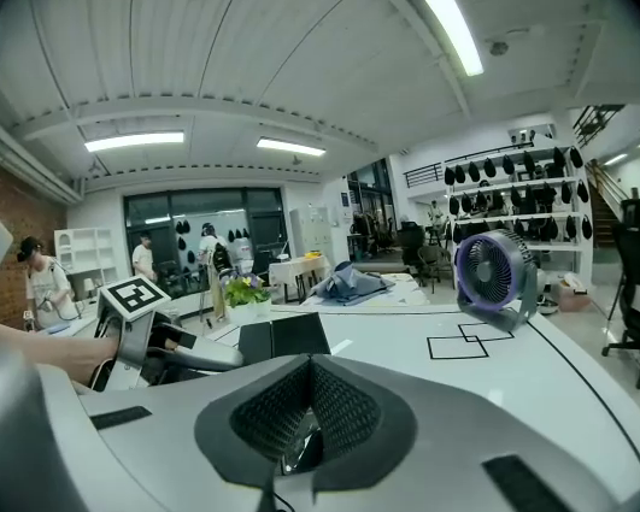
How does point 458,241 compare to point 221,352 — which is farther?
point 458,241

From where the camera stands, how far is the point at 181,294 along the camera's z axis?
3.19 meters

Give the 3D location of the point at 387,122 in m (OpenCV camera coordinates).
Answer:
(1.223, -2.424, 2.817)

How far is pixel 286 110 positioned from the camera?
2.24 metres

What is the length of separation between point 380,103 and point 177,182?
12.744 feet

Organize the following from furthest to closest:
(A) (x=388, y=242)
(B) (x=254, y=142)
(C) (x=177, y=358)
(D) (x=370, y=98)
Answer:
(A) (x=388, y=242)
(B) (x=254, y=142)
(D) (x=370, y=98)
(C) (x=177, y=358)

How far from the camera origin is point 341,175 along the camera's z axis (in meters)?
4.65

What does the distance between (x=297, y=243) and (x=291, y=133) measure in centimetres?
240.0

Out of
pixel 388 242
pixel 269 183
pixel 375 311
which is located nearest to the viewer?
pixel 375 311

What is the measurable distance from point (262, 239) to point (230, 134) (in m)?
2.41

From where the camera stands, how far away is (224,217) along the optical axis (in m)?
3.84

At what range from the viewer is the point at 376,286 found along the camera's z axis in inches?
39.96

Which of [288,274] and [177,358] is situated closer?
[177,358]

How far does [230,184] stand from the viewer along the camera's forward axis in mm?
3823

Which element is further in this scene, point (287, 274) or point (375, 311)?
point (287, 274)

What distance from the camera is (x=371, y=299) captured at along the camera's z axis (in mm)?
927

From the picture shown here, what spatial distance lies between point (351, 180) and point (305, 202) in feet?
5.19

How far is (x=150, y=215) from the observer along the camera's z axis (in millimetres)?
2869

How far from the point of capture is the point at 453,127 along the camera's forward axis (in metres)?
2.76

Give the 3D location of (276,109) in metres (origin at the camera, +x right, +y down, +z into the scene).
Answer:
(-0.595, -2.090, 2.171)

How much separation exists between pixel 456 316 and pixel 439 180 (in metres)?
6.38

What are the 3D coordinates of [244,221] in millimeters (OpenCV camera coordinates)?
(-1792, -840, 4102)

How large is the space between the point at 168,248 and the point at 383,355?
4.28m
